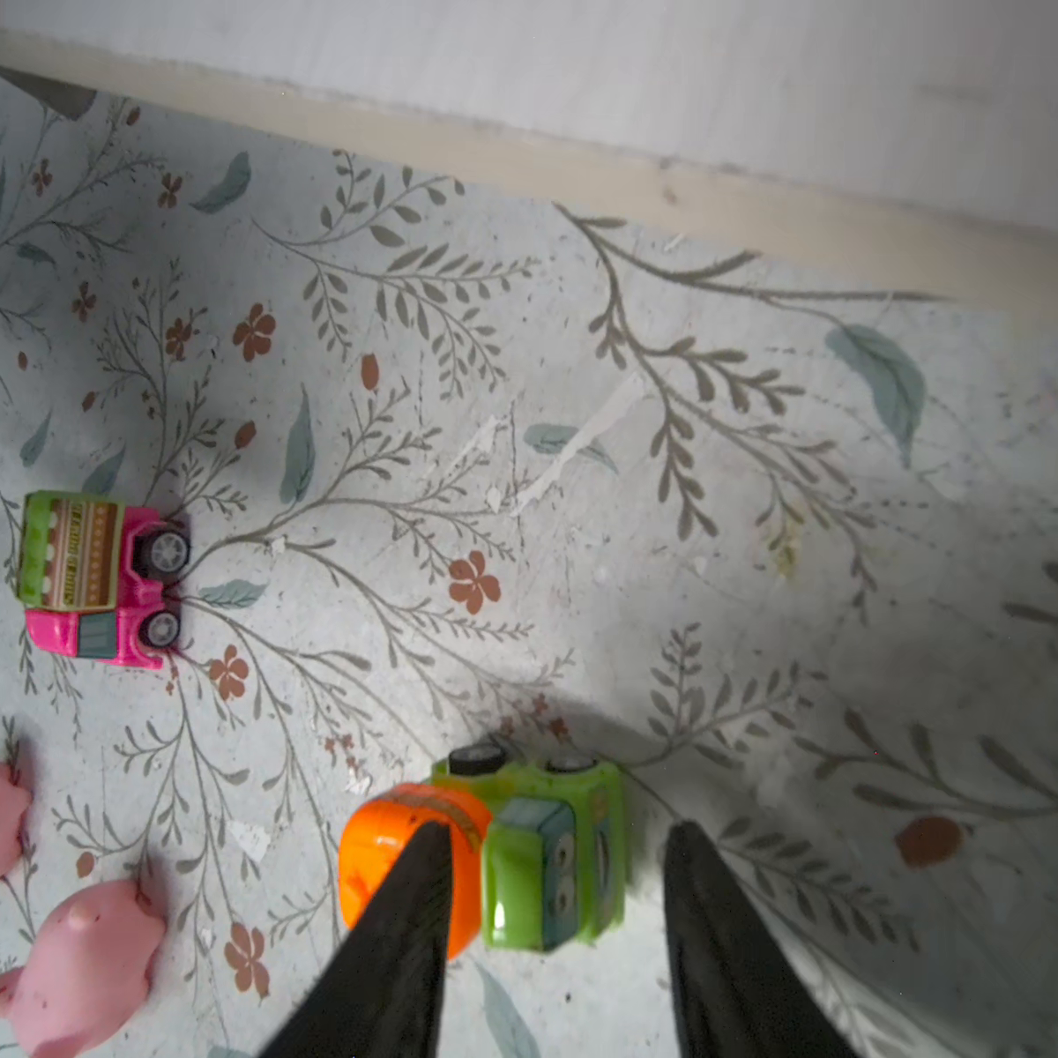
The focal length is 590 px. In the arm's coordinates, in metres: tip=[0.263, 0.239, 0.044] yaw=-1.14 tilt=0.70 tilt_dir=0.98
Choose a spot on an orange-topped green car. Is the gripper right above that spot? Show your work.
Orange-topped green car: at (533, 821)
Where the gripper would land: (591, 817)
Error right in the image ≈ -0.008 m
Error up in the image ≈ 0.002 m
Image right, in the arm's axes = (cos(yaw), sin(yaw)) = (cos(-1.14), sin(-1.14)) = (0.418, -0.909)
Image up, in the arm's axes = (-sin(yaw), cos(yaw)) = (0.909, 0.418)
Move = error right · image right + error up · image up = -0.008 · (0.418, -0.909) + 0.002 · (0.909, 0.418) = (-0.002, 0.008) m
New position = tip + move = (0.263, 0.239) + (-0.002, 0.008) = (0.261, 0.247) m
Length of the move = √((-0.002)² + 0.008²) = 0.008 m
Lined up (within 0.02 m)? 0.008 < 0.02, so yes
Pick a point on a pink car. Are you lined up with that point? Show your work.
Pink car: at (99, 548)
Where the gripper would land: (591, 817)
Error right in the image ≈ -0.144 m
Error up in the image ≈ 0.051 m
Image right, in the arm's axes = (cos(yaw), sin(yaw)) = (cos(-1.14), sin(-1.14)) = (0.418, -0.909)
Image up, in the arm's axes = (-sin(yaw), cos(yaw)) = (0.909, 0.418)
Move = error right · image right + error up · image up = -0.144 · (0.418, -0.909) + 0.051 · (0.909, 0.418) = (-0.014, 0.152) m
New position = tip + move = (0.263, 0.239) + (-0.014, 0.152) = (0.249, 0.391) m
Length of the move = √((-0.014)² + 0.152²) = 0.153 m
Lined up (within 0.02 m)? 0.153 ≥ 0.02, so no
